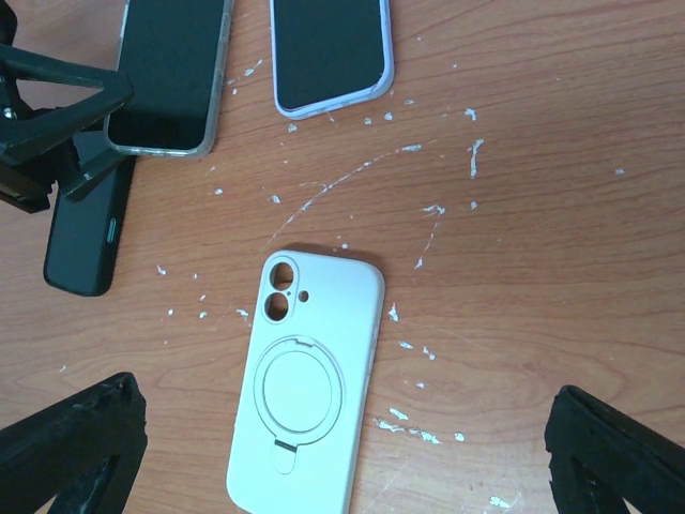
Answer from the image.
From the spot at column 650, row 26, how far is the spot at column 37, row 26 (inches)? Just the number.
20.3
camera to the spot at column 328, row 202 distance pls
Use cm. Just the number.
24.8
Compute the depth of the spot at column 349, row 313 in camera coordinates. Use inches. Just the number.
8.7
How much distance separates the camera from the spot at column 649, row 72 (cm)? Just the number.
18.5
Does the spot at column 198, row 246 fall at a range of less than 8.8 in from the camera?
No.
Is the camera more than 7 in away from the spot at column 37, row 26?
Yes.
